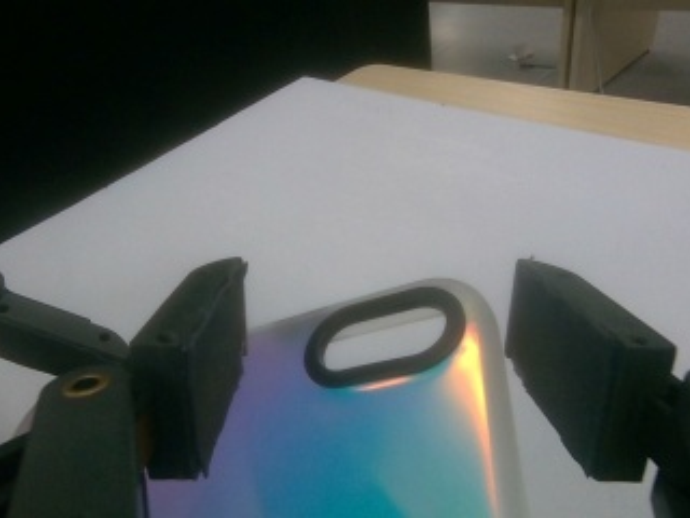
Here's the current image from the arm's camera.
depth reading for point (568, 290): 0.087 metres.
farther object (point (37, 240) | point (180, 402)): Point (37, 240).
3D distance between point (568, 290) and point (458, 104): 0.387 metres.
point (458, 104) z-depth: 0.438 metres.
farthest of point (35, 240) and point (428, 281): Point (35, 240).
